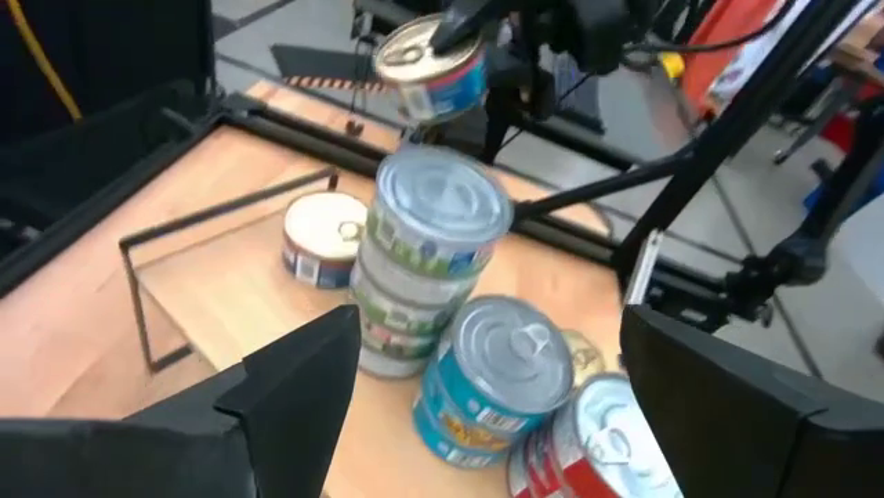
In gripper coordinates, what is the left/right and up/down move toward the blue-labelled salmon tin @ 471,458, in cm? Move 0.7 centimeters right and 18.4 centimeters down.
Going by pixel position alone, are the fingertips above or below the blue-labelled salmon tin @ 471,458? In the image, the fingertips are above the blue-labelled salmon tin @ 471,458.
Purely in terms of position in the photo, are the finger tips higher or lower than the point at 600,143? In the photo, the finger tips appear lower than the point at 600,143.
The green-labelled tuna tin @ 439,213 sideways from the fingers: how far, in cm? Something like 1.4 centimeters left.
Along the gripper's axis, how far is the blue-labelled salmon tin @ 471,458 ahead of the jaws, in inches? Estimated 5.8 inches.
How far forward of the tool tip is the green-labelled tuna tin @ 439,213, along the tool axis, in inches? 6.3 inches in the pointing direction.
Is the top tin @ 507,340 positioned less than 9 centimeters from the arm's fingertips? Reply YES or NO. NO
